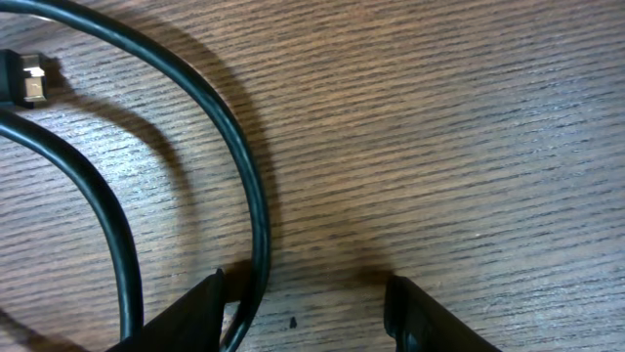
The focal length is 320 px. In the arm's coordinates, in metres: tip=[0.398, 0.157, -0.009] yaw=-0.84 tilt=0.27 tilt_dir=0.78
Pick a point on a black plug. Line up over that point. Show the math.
Black plug: pixel (22, 74)
Going straight down, the gripper lands at: (309, 284)
Error right in the picture ≈ -0.081 m
Error up in the picture ≈ 0.063 m
Picture right, in the arm's axes = (cos(yaw), sin(yaw)) = (cos(-0.84), sin(-0.84)) = (0.667, -0.745)
Picture up, in the arm's axes = (-sin(yaw), cos(yaw)) = (0.745, 0.667)
Move = error right × picture right + error up × picture up = -0.081 × (0.667, -0.745) + 0.063 × (0.745, 0.667) = (-0.007, 0.102) m
Target = tip + move = (0.398, 0.157) + (-0.007, 0.102) = (0.391, 0.259) m
Distance to move = √((-0.007)² + 0.102²) = 0.102 m
Lined up before the move (within 0.02 m)? 0.102 ≥ 0.02, so no
